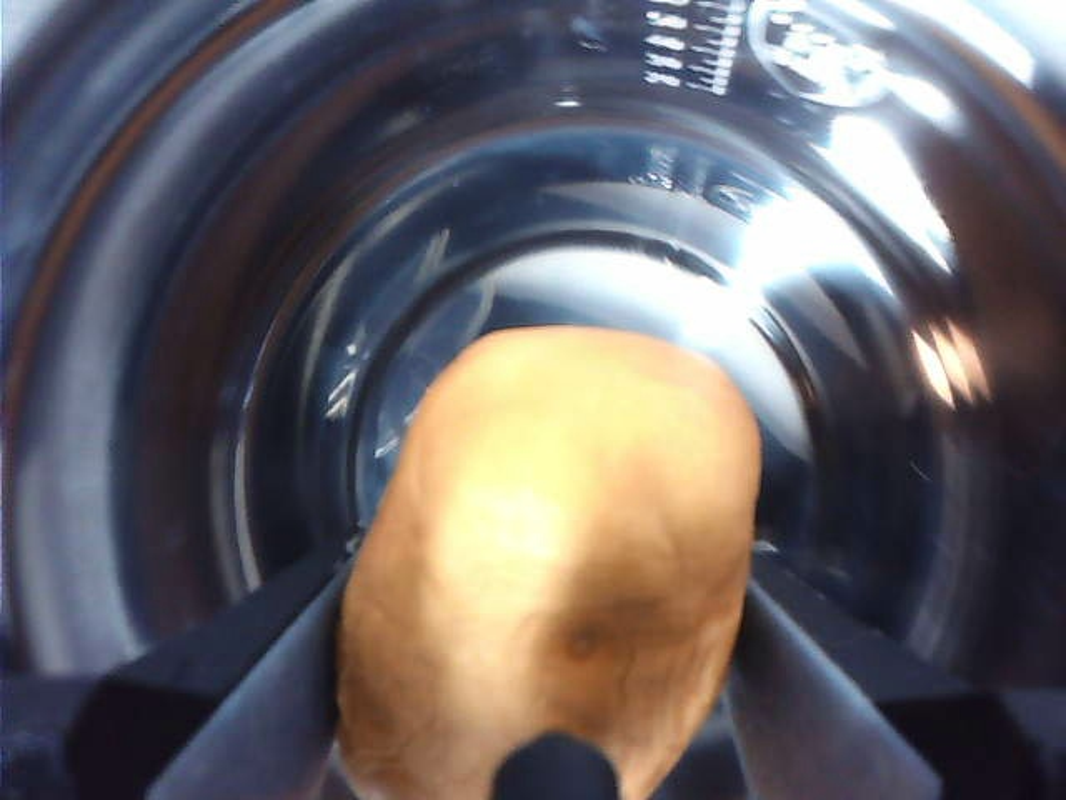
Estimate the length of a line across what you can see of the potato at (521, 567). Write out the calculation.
Real span ≈ 4.8 cm
Edges: (358, 551), (744, 589)
Span in the image = √((744 - 358)² + (589 - 551)²) = 388 px
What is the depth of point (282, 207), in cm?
14.3
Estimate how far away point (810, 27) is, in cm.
12.0
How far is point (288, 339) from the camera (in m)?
0.164
